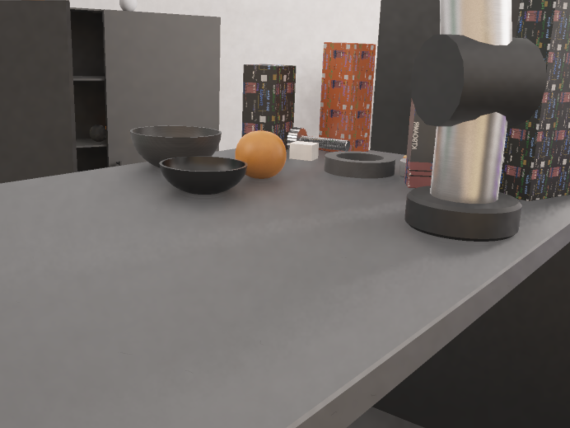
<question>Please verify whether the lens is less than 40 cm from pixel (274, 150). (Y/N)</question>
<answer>N.</answer>
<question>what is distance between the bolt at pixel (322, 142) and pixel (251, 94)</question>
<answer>15 cm.</answer>
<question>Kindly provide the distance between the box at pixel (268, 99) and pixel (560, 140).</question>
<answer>50 cm.</answer>
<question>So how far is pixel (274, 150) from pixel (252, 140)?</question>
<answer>3 cm.</answer>
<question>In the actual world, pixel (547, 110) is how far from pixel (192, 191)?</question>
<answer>47 cm.</answer>
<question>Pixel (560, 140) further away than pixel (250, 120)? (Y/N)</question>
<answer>N.</answer>
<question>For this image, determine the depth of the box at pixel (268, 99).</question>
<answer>114 cm.</answer>
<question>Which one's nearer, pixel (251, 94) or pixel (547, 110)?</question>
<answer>Pixel (547, 110).</answer>
